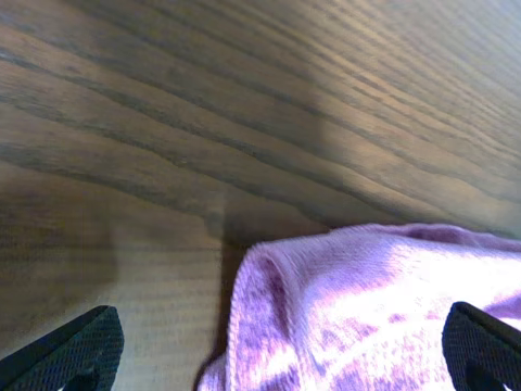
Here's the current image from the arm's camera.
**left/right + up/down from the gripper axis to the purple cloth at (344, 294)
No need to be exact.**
Go 3 centimeters to the right and 3 centimeters down.

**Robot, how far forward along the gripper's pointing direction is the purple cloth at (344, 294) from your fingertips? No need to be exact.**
4 centimeters in the pointing direction.

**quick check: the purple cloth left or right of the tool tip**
Going by the photo, right.

